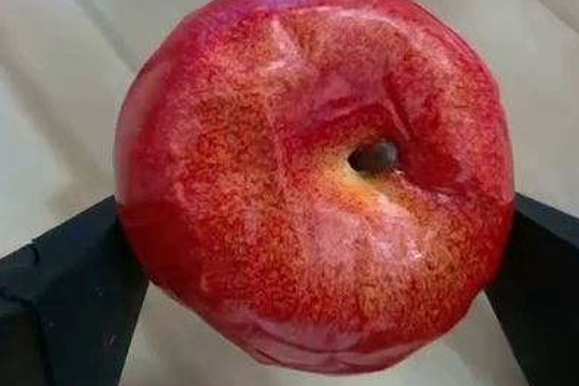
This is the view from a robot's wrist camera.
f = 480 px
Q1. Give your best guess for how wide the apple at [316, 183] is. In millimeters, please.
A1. 67 millimetres

